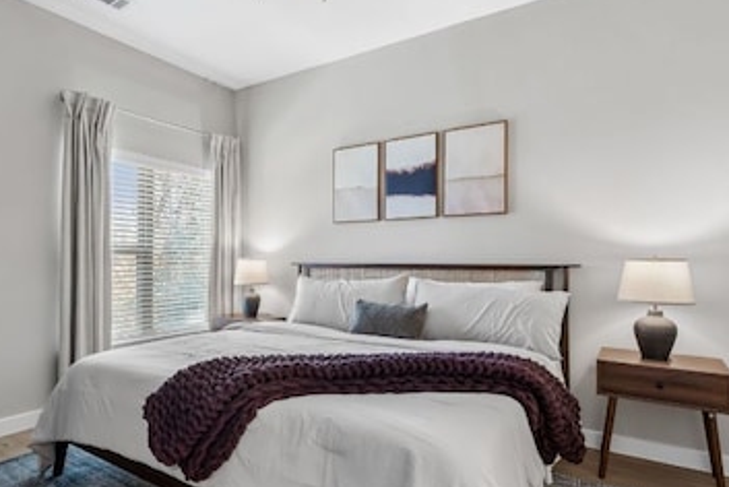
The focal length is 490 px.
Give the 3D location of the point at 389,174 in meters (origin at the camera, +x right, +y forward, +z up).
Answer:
(0.14, 3.89, 0.51)

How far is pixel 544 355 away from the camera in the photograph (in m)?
2.81

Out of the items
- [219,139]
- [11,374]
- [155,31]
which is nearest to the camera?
[11,374]

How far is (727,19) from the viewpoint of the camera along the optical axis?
3.04 m

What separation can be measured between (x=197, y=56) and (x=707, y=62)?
332 cm

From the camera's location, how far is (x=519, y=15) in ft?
11.5

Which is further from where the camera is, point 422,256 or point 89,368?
point 422,256

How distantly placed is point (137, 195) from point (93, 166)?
1.69ft

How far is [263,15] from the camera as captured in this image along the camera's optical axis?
11.1 feet

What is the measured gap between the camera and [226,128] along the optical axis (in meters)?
4.59

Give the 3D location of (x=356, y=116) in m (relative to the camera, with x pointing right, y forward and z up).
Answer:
(-0.12, 4.10, 1.00)

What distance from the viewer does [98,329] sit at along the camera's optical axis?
10.3 feet

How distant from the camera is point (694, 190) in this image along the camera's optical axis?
10.0ft

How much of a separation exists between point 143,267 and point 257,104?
6.19 feet

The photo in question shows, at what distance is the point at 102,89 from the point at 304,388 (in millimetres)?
2860

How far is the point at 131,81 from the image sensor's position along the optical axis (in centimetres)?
359

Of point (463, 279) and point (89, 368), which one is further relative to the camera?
point (463, 279)

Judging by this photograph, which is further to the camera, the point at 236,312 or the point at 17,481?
the point at 236,312

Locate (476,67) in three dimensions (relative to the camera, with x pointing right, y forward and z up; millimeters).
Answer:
(700, 3646, 1184)

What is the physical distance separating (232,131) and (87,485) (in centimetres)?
339

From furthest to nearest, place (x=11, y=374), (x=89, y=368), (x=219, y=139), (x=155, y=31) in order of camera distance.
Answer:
(x=219, y=139), (x=155, y=31), (x=11, y=374), (x=89, y=368)

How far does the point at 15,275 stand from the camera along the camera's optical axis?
281 cm

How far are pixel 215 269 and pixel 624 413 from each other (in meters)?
3.14
